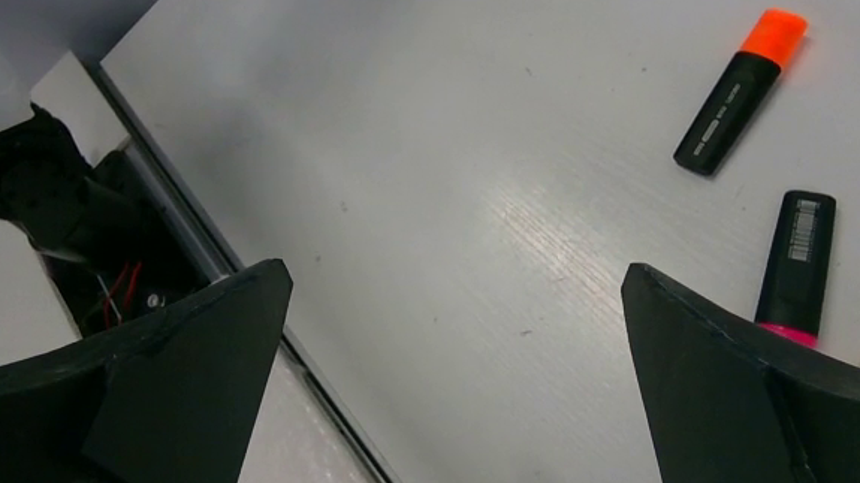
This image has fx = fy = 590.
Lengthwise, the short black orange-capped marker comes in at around 108 mm.
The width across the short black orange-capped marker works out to 25 mm.
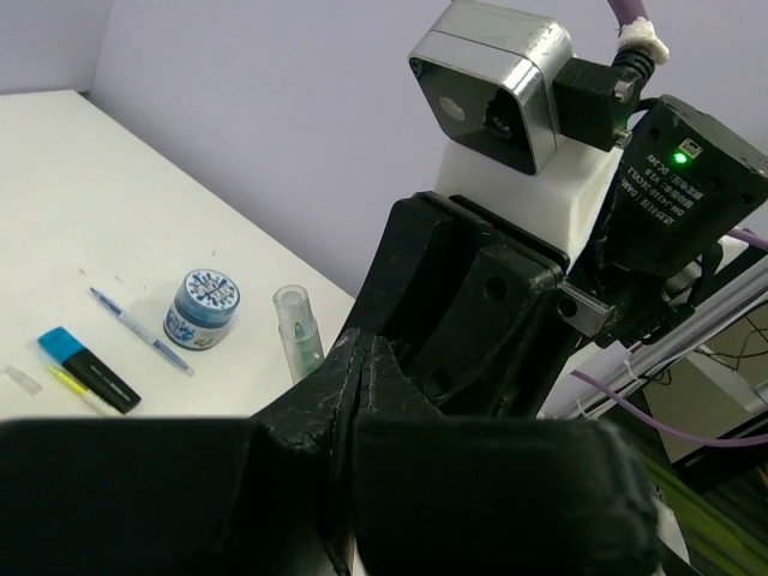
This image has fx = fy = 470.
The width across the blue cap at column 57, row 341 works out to 32 mm.
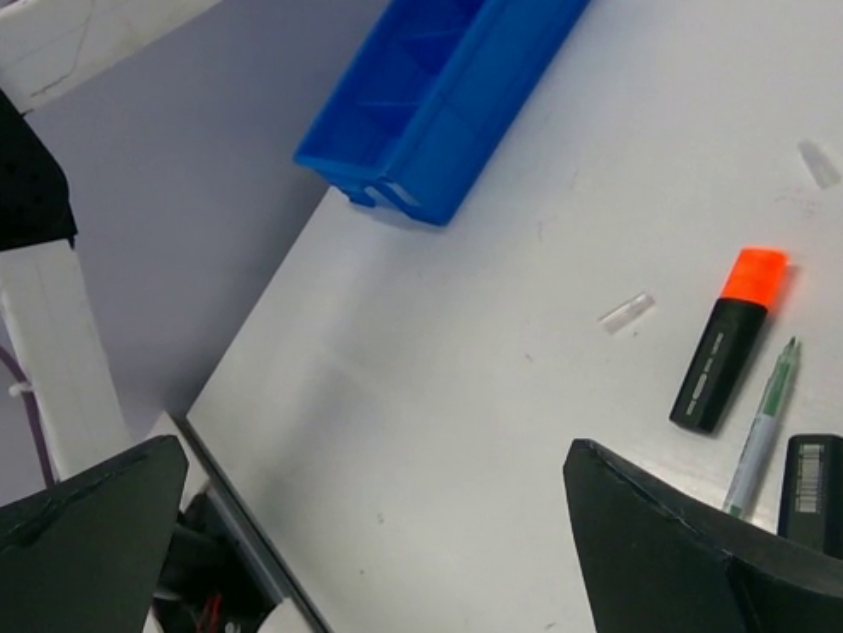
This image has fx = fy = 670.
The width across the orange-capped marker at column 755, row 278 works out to 24 mm.
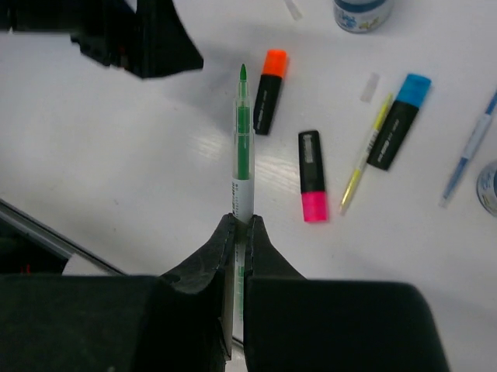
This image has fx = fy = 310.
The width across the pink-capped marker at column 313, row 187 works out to 25 mm.
